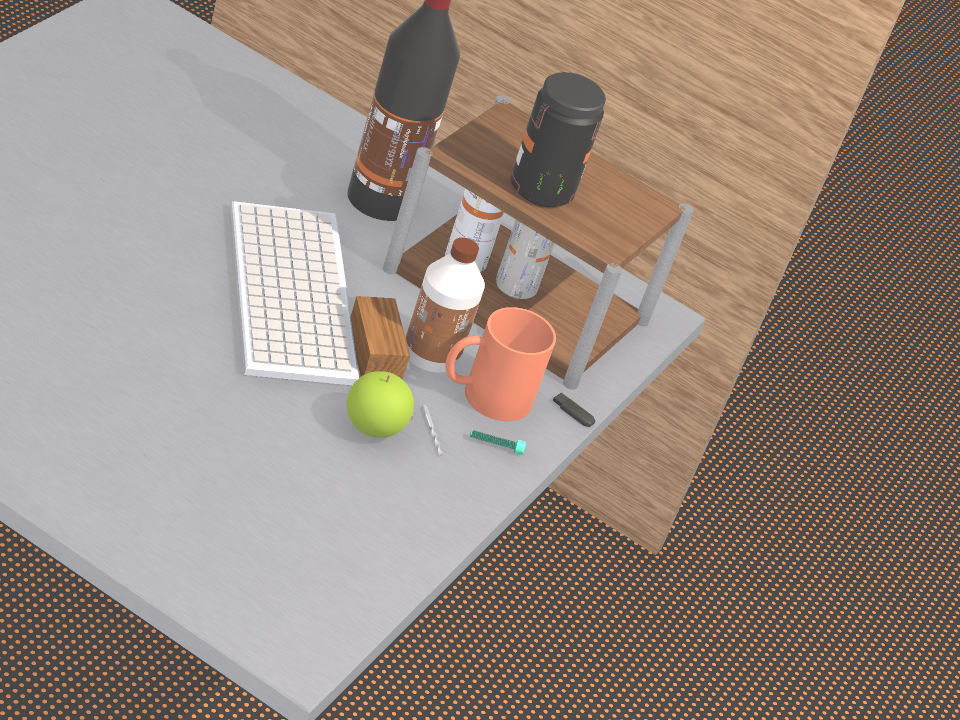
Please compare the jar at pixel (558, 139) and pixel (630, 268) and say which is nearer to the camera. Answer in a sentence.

The jar at pixel (558, 139) is in front.

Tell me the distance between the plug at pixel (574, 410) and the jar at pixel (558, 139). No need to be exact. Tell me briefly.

0.3 m or so.

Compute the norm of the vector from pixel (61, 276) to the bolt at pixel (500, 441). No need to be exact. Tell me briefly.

0.5 m

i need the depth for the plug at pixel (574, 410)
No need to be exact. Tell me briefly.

Around 2.5 m.

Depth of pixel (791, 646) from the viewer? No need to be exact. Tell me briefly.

3.3 m, roughly.

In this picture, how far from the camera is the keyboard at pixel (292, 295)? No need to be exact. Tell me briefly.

Around 2.6 m.

